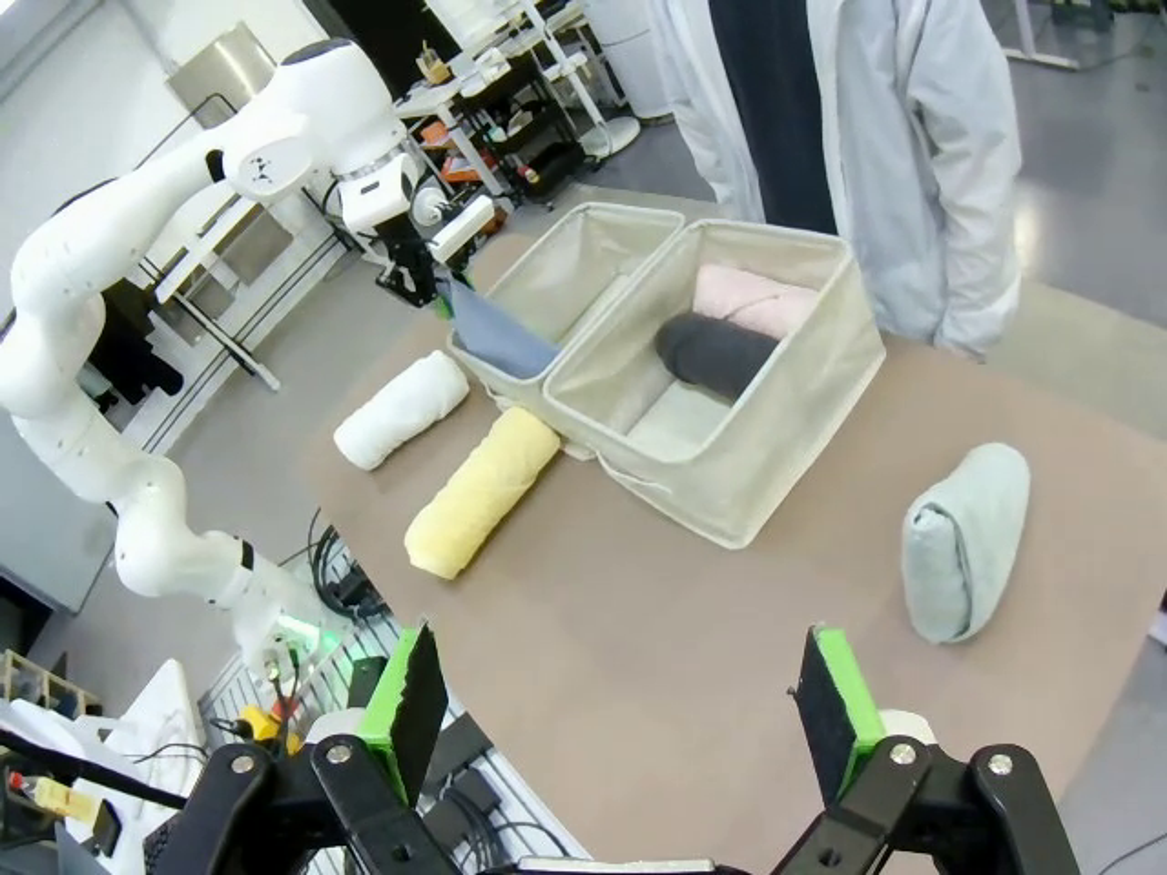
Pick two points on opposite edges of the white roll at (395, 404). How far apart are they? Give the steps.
Actual span ≈ 8.3 cm
Endpoints: (383, 388), (418, 433)
Apparent span = sqrt((418 - 383)^2 + (433 - 388)^2) = 57 px
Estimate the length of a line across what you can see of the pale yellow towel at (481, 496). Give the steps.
Actual span ≈ 7.3 cm
Endpoints: (455, 474), (504, 515)
Apparent span = sqrt((504 - 455)^2 + (515 - 474)^2) = 64 px
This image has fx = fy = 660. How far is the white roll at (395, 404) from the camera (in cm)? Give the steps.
Distance = focal length * actual span / apparent span = 660 * 8.3 / 57 = 96.1 cm
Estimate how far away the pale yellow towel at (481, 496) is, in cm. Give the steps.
Distance = focal length * actual span / apparent span = 660 * 7.3 / 64 = 75.3 cm
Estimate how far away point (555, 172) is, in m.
3.117
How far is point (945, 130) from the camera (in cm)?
53.3
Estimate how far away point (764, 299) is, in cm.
67.8
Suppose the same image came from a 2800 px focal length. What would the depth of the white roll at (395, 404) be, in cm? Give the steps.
Distance = focal length * actual span / apparent span = 2800 * 8.3 / 57 = 407.7 cm
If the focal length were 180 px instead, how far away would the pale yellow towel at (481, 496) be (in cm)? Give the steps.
Distance = focal length * actual span / apparent span = 180 * 7.3 / 64 = 20.5 cm
